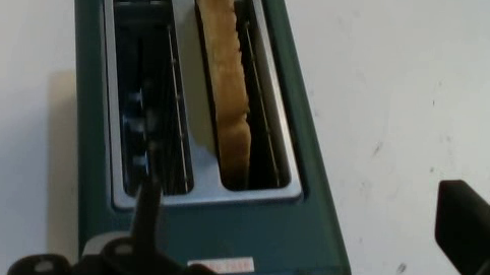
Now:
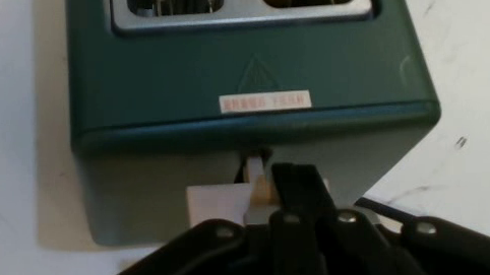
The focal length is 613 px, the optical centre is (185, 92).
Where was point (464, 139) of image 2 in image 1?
[404, 265]
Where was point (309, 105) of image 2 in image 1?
[252, 269]
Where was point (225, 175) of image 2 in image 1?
out of view
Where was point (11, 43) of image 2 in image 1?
[29, 175]
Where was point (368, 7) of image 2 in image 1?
[299, 191]
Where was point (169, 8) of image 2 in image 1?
[159, 156]
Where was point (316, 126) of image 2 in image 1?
out of view
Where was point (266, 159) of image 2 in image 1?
out of view
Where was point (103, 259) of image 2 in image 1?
out of view
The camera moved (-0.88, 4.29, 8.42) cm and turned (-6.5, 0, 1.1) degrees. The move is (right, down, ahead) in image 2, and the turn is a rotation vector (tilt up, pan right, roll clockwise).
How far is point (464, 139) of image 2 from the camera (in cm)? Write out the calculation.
Match in image 1: (404, 265)
Lens distortion: small
Corrected for the turn = (404, 265) rotated by (6.5, 0, -1.1) degrees = (401, 188)
Parallax in x = 401 - 464 = -63 px
Pixels from centre = 401 - 185 = 216 px
Depth = (focal length * move right - pixels from centre * move ahead) / parallax = (613 * (-0.88) - 216 * 8.42) / (-63) = (-539.44 - 1818.72) / (-63) = -2358.16 / (-63) = 37.4 cm
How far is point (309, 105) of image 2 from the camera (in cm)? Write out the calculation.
Match in image 1: (252, 269)
Lens distortion: small
Corrected for the turn = (252, 269) rotated by (6.5, 0, -1.1) degrees = (253, 194)
Parallax in y = 194 - 105 = 89 px
Pixels from centre = 194 - 92 = 102 px
Depth = (focal length * move down - pixels from centre * move ahead) / parallax = (613 * 4.29 - 102 * 8.42) / 89 = (2629.77 - 858.84) / 89 = 1770.93 / 89 = 19.9 cm
